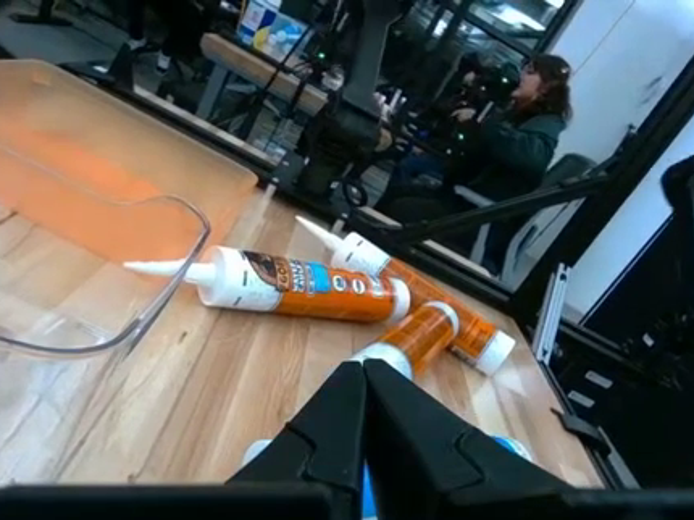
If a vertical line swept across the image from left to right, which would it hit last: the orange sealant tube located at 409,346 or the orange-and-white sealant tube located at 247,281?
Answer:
The orange sealant tube.
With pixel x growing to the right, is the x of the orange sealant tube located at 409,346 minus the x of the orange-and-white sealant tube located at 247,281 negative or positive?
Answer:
Positive.
